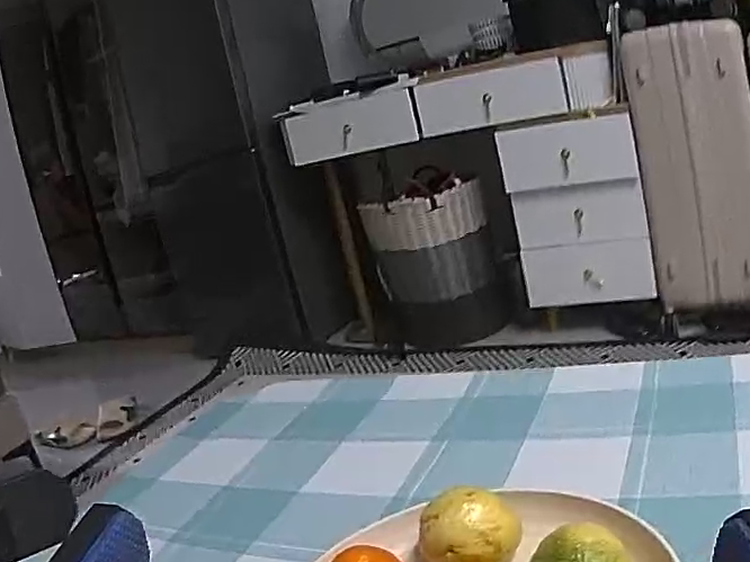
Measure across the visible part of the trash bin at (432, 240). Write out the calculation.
Real span ≈ 32.9 cm
Edge pixels: (379, 277), (489, 242)
Apparent span = √((489 − 379)² + (277 − 242)²) = 115 px
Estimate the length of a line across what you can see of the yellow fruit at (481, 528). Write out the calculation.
Real span ≈ 5.1 cm
Edge pixels: (419, 528), (520, 528)
Apparent span = 520 − 419 = 101 px
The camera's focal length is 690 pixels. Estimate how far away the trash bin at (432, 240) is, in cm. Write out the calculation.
Distance from the camera = focal length × real span / apparent span = 690 × 32.9 / 115 = 197.4 cm
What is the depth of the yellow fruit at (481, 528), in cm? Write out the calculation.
Distance from the camera = focal length × real span / apparent span = 690 × 5.1 / 101 = 34.8 cm
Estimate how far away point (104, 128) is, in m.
2.300
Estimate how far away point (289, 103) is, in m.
2.091
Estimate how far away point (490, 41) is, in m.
1.818
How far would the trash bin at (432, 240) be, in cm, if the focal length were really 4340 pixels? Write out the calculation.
Distance from the camera = focal length × real span / apparent span = 4340 × 32.9 / 115 = 1241.6 cm
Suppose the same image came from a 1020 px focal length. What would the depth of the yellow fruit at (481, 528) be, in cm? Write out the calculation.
Distance from the camera = focal length × real span / apparent span = 1020 × 5.1 / 101 = 51.5 cm
